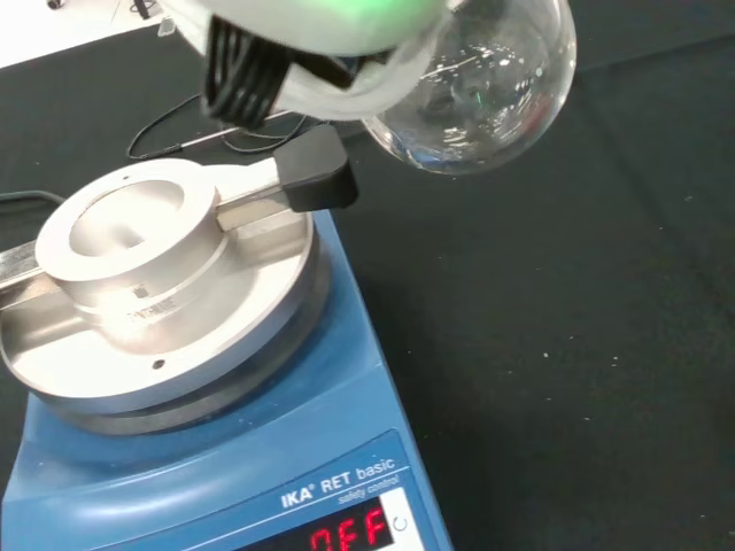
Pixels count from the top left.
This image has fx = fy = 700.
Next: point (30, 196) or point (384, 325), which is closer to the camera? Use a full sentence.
Of point (30, 196) and point (384, 325), the one in front from the camera's view is point (384, 325).

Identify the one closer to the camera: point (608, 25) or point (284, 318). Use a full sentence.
Comparing how far point (608, 25) and point (284, 318) are from the camera, the nearer is point (284, 318).

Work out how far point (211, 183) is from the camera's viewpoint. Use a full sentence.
Point (211, 183) is at a depth of 0.294 m.

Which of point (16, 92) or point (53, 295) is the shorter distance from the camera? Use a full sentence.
In the comparison between point (16, 92) and point (53, 295), the closer to the camera is point (53, 295).

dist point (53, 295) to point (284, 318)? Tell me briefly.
Straight-line distance, point (53, 295) to point (284, 318): 0.102 m.

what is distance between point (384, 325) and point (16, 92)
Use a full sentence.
Measured point to point, point (384, 325) and point (16, 92) are 0.539 m apart.

